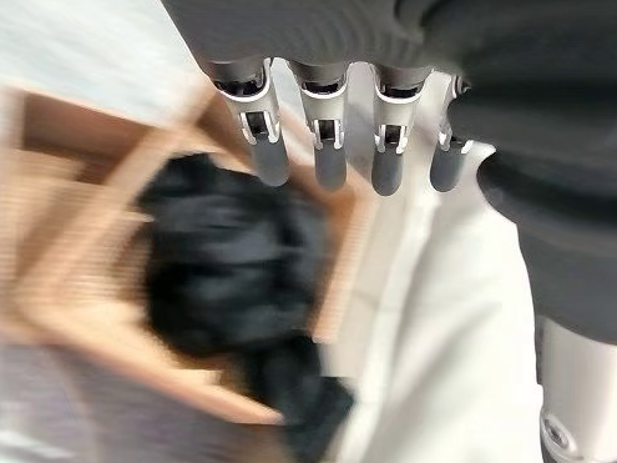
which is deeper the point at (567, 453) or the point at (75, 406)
point at (75, 406)
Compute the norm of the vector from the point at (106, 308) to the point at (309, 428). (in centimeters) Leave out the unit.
25.8
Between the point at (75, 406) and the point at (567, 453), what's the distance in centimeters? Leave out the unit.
58.9
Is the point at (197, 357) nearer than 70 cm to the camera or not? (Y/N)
Y
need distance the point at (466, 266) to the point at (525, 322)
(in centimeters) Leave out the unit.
10.7
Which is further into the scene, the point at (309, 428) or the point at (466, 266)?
point at (466, 266)
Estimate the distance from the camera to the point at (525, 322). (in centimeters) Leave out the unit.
45.1
